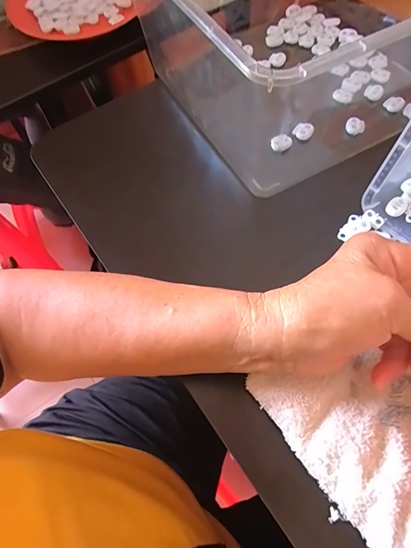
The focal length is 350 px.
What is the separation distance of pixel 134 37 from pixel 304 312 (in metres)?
0.451

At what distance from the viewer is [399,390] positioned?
0.240 m

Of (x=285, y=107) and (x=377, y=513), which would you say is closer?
(x=377, y=513)

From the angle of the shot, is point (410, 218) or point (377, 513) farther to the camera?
point (410, 218)

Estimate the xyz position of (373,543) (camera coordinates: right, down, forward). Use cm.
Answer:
(9.9, 15.9, 20.6)

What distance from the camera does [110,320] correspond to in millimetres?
234

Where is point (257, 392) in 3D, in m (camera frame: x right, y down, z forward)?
(0.037, 0.084, 0.249)

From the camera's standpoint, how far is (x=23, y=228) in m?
1.038

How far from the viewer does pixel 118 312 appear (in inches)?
9.20

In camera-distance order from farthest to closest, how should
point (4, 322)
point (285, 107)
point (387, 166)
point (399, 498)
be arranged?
point (285, 107), point (387, 166), point (4, 322), point (399, 498)

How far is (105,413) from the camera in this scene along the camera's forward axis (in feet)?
1.357

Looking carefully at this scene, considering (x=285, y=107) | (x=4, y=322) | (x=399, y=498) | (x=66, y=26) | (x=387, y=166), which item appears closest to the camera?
(x=399, y=498)

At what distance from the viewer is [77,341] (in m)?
0.237

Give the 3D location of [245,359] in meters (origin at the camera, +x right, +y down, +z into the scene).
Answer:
(0.025, 0.053, 0.217)

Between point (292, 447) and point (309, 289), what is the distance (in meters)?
0.112

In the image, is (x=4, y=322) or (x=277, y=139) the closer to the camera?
(x=4, y=322)

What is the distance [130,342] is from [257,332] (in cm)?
8.4

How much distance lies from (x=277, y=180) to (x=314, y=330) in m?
0.209

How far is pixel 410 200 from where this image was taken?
31.4cm

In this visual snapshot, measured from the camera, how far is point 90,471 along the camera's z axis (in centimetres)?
25.0

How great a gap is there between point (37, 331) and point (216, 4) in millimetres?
515

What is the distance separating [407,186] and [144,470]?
342mm

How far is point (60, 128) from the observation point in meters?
0.403
